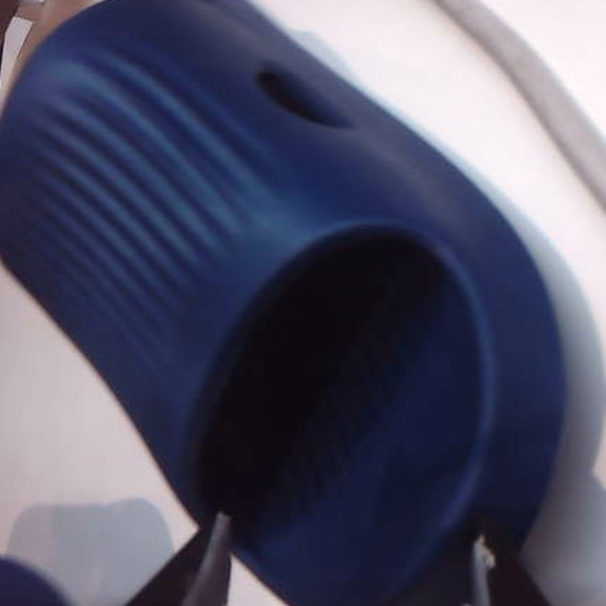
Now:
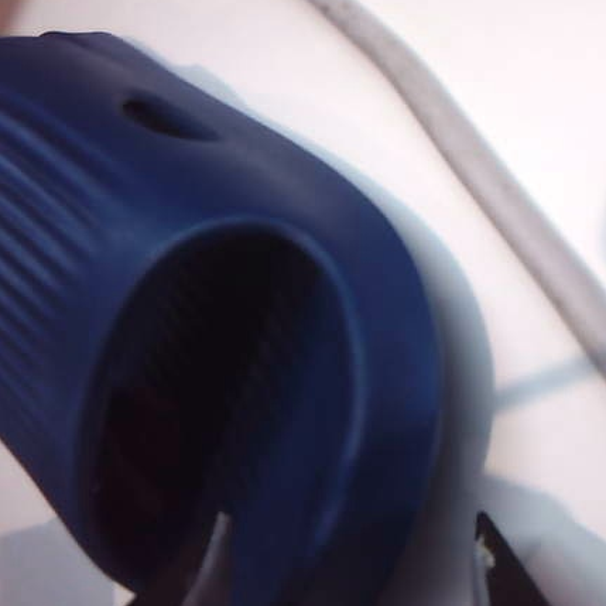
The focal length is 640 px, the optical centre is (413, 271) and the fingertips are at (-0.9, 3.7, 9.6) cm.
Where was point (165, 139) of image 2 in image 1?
[303, 123]
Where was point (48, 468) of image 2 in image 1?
[158, 421]
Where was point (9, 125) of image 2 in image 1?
[154, 89]
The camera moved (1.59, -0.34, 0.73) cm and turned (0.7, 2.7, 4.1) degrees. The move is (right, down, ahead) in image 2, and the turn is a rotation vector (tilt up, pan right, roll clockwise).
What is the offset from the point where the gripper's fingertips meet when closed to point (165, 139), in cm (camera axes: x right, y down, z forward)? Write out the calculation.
In image 1: (303, 123)
Lens distortion: small
Without the rotation = (303, 123) rotated by (-0.7, -2.7, -4.1) degrees = (262, 139)
Shift in x = 262 - 165 = 97 px
Pixels from centre = 262 - 413 = -151 px
Depth = (focal length * move right - pixels from centre * move ahead) / shift = (640 * 1.59 - (-151) * 0.73) / 97 = (1017.6 - (-110.23)) / 97 = 1127.83 / 97 = 11.6 cm
Right of the camera = (x - centre x) * depth / focal length = (165 - 413) * 11.6 / 640 = -4.5 cm
Down from the camera = (y - centre y) * depth / focal length = (139 - 271) * 11.6 / 640 = -2.4 cm
Offset = (right, down, depth) - fingertips = (-4.5, -2.4, 11.6) - (-0.9, 3.7, 9.6) = (-3.6, -6.1, 2.0) cm
Between the fingers? no
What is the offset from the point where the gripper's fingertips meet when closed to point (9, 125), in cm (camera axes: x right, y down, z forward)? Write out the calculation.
In image 1: (154, 89)
Lens distortion: small
Without the rotation = (154, 89) rotated by (-0.7, -2.7, -4.1) degrees = (107, 114)
Shift in x = 107 - 9 = 98 px
Pixels from centre = 107 - 413 = -306 px
Depth = (focal length * move right - pixels from centre * move ahead) / shift = (640 * 1.59 - (-306) * 0.73) / 98 = (1017.6 - (-223.38)) / 98 = 1240.98 / 98 = 12.7 cm
Right of the camera = (x - centre x) * depth / focal length = (9 - 413) * 12.7 / 640 = -8.0 cm
Down from the camera = (y - centre y) * depth / focal length = (125 - 271) * 12.7 / 640 = -2.9 cm
Offset = (right, down, depth) - fingertips = (-8.0, -2.9, 12.7) - (-0.9, 3.7, 9.6) = (-7.1, -6.6, 3.1) cm
Between the fingers? no
